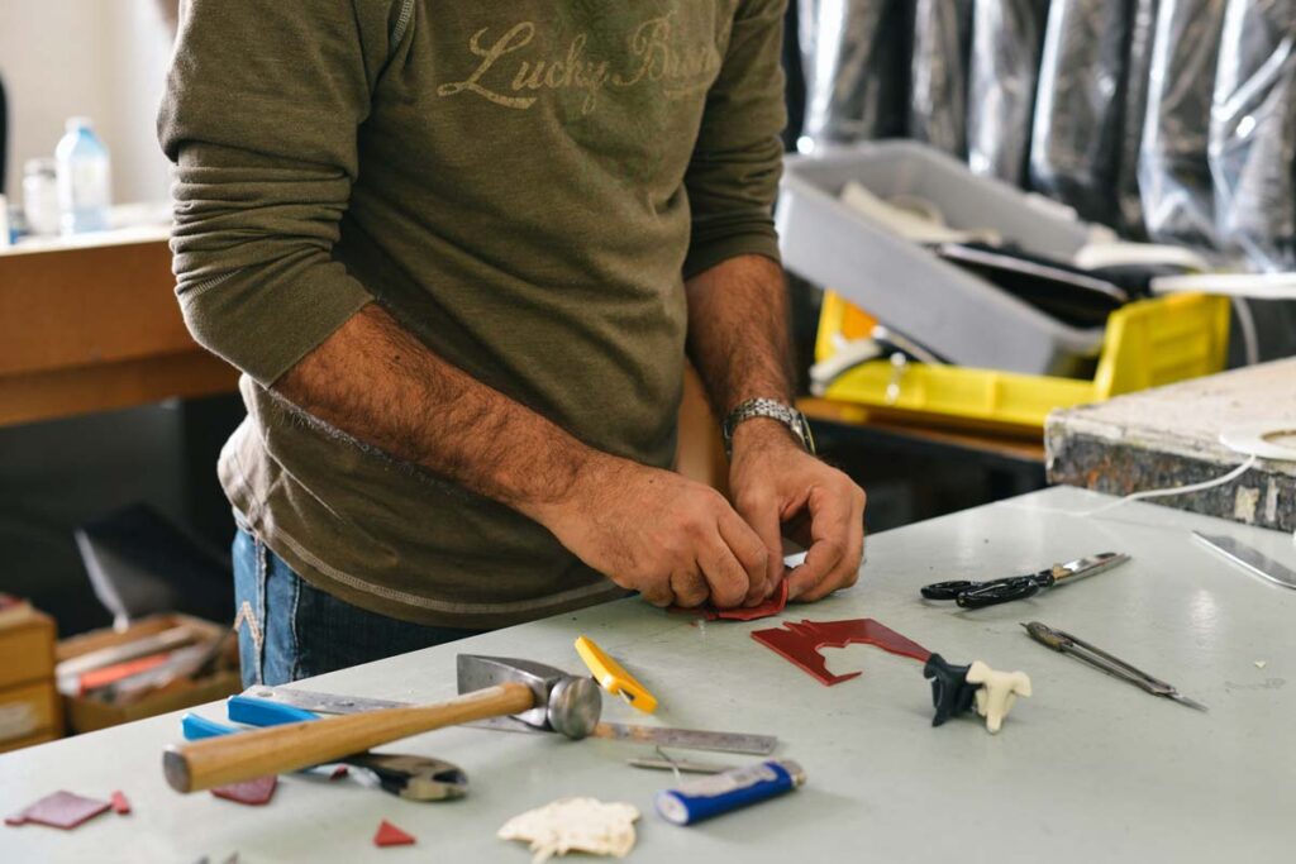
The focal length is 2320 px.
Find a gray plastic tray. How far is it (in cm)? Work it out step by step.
Location: (918, 271)
Edge pixels: (784, 175), (1099, 345)
Apparent span = sqrt((1099 - 784)**2 + (345 - 175)**2) = 358 px
Actual span ~ 42.1 cm
Distance = focal length * actual span / apparent span = 2320 * 42.1 / 358 = 272.8 cm
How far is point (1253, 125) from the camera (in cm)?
273.2
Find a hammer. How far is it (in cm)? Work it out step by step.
Location: (391, 724)
Edge pixels: (162, 771), (598, 686)
Apparent span = sqrt((598 - 162)**2 + (771 - 686)**2) = 444 px
Actual span ~ 24.7 cm
Distance = focal length * actual span / apparent span = 2320 * 24.7 / 444 = 129.1 cm
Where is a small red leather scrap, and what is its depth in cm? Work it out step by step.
Location: (833, 636)
Edge pixels: (752, 638), (930, 652)
Apparent span = sqrt((930 - 752)**2 + (652 - 638)**2) = 179 px
Actual span ~ 11.6 cm
Distance = focal length * actual span / apparent span = 2320 * 11.6 / 179 = 150.3 cm
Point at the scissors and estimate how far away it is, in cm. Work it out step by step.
Location: (1020, 583)
Edge pixels: (924, 596), (1129, 557)
Apparent span = sqrt((1129 - 924)**2 + (596 - 557)**2) = 209 px
Actual span ~ 14.1 cm
Distance = focal length * actual span / apparent span = 2320 * 14.1 / 209 = 156.5 cm
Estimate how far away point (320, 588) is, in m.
1.683
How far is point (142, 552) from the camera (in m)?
3.323
